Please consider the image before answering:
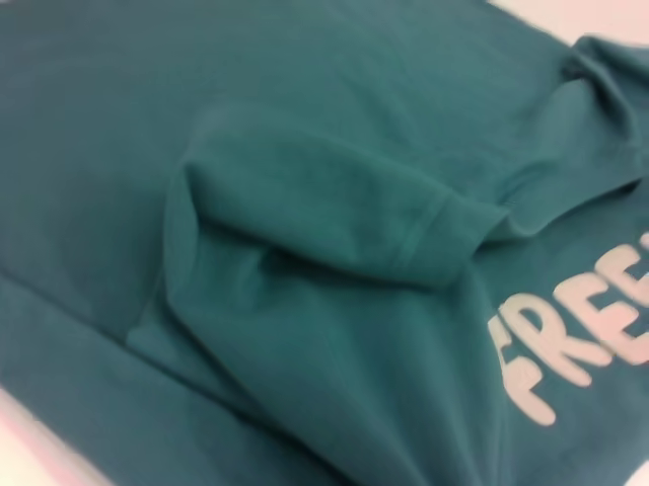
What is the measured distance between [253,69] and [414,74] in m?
0.115

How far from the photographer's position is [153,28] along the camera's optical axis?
0.408m

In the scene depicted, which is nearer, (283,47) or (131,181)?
(131,181)

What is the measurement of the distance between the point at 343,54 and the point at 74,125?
0.636ft

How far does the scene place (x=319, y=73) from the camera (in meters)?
0.413

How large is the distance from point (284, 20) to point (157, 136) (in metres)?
0.167

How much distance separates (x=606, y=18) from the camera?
0.619m

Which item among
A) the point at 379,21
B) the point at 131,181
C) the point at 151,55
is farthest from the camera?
the point at 379,21

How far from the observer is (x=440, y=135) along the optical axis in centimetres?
39.1

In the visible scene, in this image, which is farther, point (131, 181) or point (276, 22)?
point (276, 22)

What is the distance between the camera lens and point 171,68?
38.2cm

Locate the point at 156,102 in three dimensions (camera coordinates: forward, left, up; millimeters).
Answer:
(355, 92, 83)

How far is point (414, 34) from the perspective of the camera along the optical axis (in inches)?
18.76

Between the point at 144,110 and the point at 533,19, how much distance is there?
0.395m

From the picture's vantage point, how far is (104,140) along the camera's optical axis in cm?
32.5

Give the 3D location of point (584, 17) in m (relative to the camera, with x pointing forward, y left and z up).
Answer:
(0.607, -0.260, 0.224)

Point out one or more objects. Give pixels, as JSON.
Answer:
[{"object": "lettering", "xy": [578, 348]}]

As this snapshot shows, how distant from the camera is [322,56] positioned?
1.402 ft
